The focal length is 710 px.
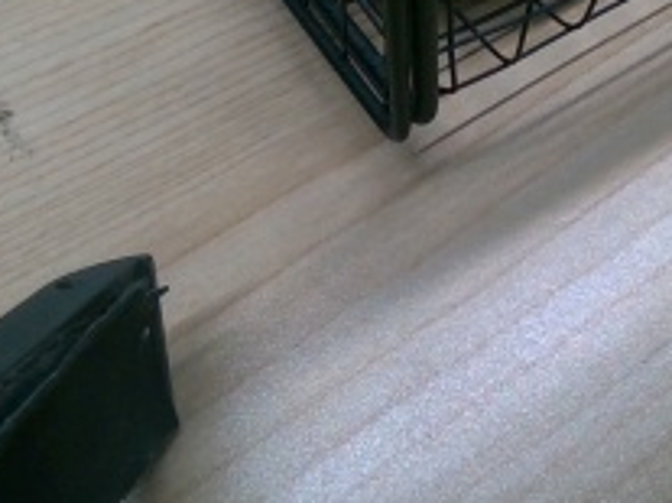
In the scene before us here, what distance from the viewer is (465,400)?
9.6cm

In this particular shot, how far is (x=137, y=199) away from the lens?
11.8 cm

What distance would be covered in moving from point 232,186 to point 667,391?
0.073 metres

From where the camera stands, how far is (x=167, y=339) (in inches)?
4.16

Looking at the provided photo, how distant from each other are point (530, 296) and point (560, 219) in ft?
0.046

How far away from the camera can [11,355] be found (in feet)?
0.216

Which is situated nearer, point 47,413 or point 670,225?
point 47,413

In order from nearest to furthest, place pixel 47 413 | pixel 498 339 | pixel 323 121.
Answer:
1. pixel 47 413
2. pixel 498 339
3. pixel 323 121

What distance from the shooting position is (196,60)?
0.130 meters

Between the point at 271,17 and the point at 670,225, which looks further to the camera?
the point at 271,17

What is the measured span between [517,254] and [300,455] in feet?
0.140

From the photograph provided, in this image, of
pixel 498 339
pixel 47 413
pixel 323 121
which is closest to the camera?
pixel 47 413

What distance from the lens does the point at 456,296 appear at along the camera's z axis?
103 mm

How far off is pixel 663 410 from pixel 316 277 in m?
0.053

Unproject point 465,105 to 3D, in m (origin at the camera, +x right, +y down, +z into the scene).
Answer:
(0.022, -0.025, 0.118)

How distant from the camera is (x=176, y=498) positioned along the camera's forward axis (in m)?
0.096

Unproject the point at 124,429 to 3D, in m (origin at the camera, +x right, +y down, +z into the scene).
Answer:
(-0.022, 0.019, 0.079)

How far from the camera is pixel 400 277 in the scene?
0.106 meters

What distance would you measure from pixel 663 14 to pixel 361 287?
2.99 inches

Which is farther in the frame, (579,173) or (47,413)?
(579,173)

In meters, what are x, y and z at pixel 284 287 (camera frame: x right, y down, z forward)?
(-0.007, 0.005, 0.108)

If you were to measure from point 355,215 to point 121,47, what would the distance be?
0.184ft

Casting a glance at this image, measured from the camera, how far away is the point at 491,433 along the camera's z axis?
9.4 cm
